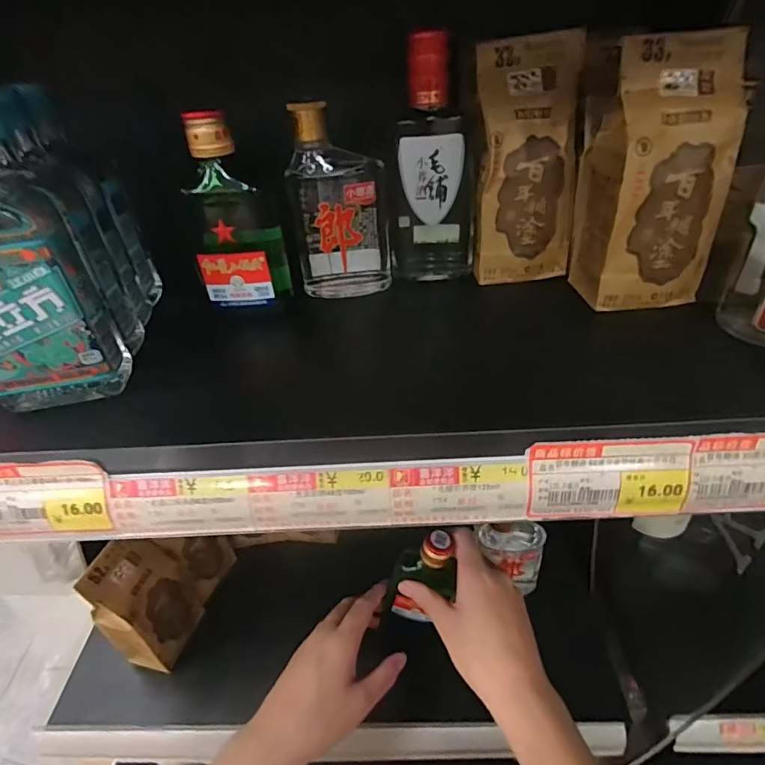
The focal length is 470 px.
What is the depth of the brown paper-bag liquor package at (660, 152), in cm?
29.0
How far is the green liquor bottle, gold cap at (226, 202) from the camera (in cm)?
30.8
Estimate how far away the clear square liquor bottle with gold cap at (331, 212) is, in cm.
33.2
